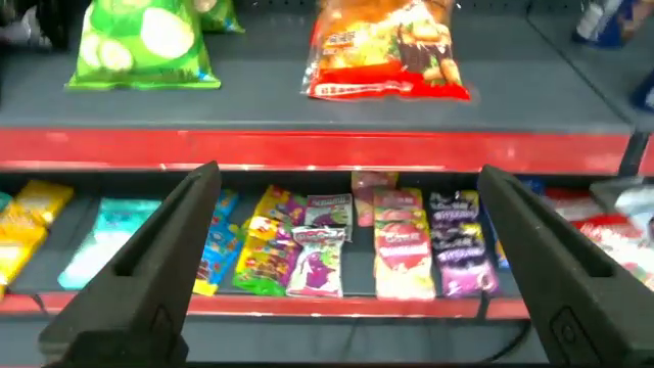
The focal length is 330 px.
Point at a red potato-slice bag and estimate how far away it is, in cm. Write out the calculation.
Position in the image: (388, 51)
Opposite edges: (310, 50), (452, 50)
Span in pixels = 452 - 310 = 142 px
True span ≈ 15.3 cm
Depth = focal length · true span / span in pixels = 330 · 15.3 / 142 = 35.6 cm
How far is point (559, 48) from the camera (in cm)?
45.7
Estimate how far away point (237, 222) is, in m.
0.740
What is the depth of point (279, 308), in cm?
64.3
